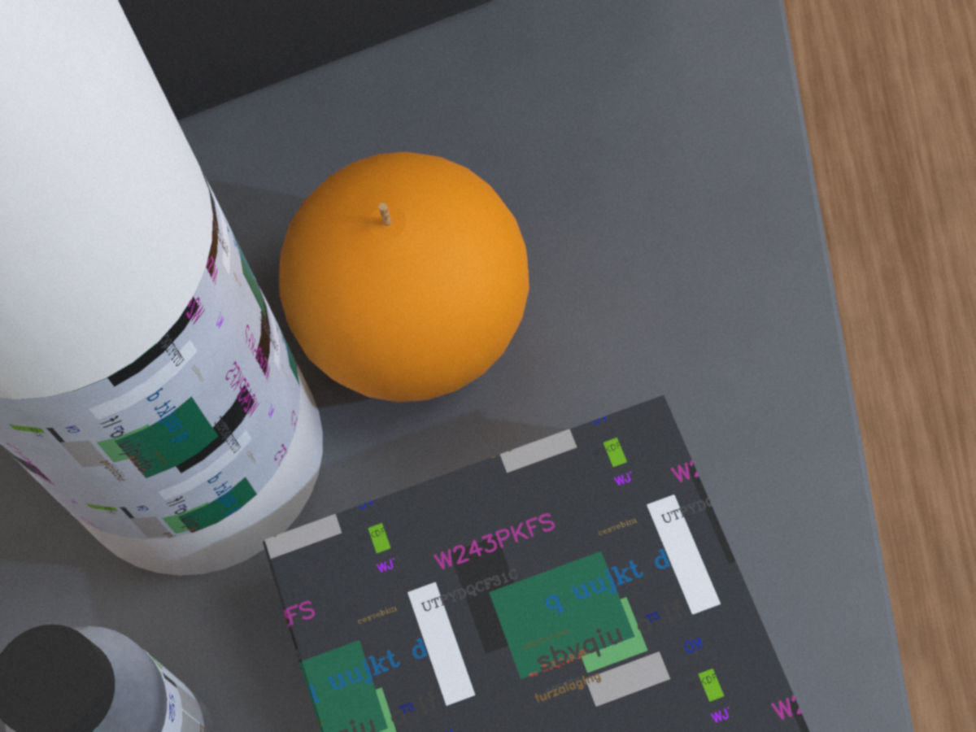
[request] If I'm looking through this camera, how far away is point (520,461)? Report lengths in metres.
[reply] 0.516 metres
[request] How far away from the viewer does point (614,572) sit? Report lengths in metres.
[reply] 0.499 metres
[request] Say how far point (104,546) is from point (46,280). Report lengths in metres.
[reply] 0.212 metres
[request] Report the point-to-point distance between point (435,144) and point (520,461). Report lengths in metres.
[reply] 0.146 metres
